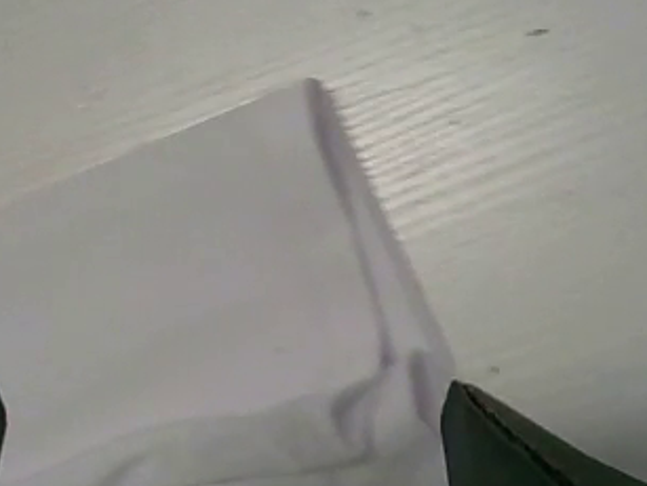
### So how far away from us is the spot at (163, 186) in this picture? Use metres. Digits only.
0.267

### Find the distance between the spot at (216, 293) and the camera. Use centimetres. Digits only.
26.1

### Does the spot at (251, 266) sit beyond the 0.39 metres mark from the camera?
No.

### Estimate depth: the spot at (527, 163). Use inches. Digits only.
9.6

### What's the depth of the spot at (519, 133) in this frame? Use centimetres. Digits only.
24.6

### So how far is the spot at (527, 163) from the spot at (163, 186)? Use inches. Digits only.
4.4

